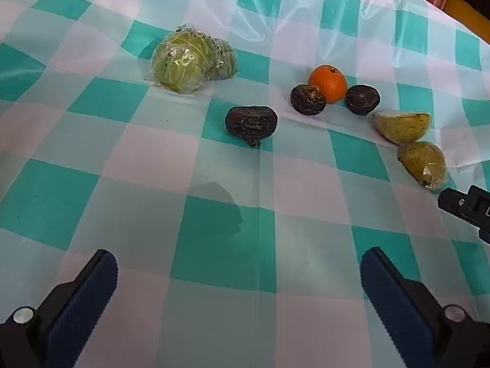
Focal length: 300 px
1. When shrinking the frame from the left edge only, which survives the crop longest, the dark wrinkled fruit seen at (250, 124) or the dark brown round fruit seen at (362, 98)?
the dark brown round fruit
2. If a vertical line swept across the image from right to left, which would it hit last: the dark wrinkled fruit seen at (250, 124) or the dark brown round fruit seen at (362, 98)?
the dark wrinkled fruit
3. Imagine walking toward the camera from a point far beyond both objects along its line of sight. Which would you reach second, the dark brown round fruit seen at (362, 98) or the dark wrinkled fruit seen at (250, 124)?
the dark wrinkled fruit
